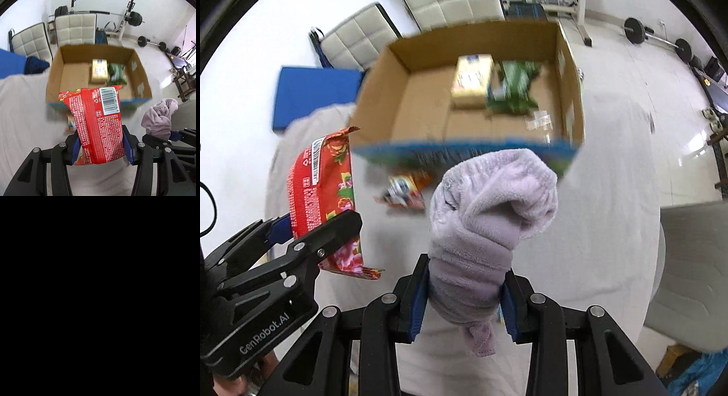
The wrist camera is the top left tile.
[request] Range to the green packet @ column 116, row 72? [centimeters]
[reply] 36.3 centimeters
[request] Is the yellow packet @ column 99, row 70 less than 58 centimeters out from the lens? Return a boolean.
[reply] true
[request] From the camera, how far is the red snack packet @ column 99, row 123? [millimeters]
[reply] 91 millimeters
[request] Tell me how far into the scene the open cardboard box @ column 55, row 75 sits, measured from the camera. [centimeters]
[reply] 32.6 centimeters
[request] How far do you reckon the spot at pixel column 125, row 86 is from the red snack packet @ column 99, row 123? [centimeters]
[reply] 34.2 centimeters
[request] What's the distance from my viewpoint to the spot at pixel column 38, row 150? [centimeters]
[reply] 6.0 centimeters
